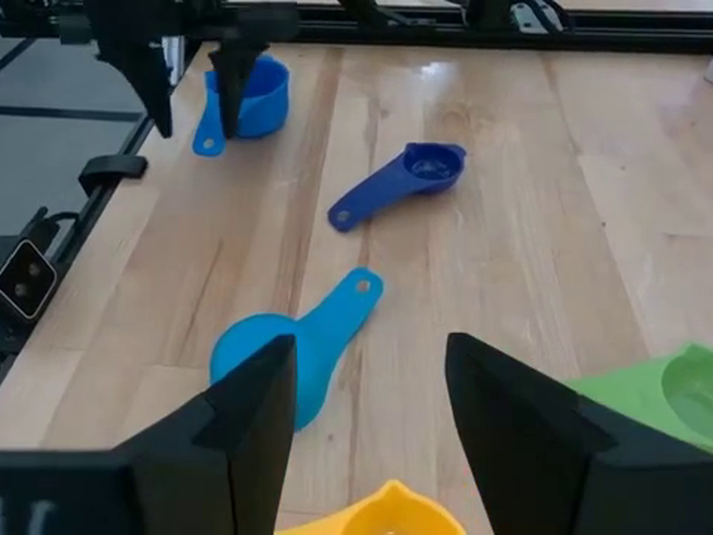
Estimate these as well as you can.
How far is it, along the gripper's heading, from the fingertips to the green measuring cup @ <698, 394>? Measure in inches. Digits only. 5.3
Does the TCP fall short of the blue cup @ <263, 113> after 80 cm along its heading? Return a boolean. false
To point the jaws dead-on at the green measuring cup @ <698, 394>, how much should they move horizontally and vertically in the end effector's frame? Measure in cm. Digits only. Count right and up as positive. 20.5, -10.5
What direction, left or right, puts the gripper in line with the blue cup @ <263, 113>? left
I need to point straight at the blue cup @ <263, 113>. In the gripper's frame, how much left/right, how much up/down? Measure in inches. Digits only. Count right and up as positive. -2.6, 1.4
